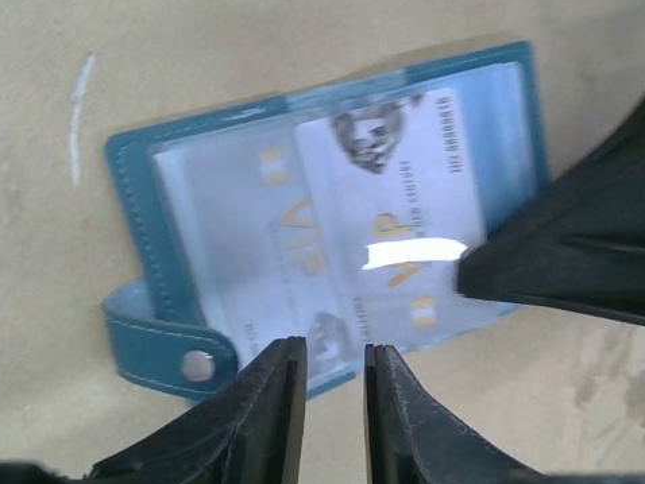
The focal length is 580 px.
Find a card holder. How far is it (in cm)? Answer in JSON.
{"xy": [397, 155], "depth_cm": 20.0}
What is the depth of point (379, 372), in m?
0.12
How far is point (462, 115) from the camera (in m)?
0.21
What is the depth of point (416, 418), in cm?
9.3
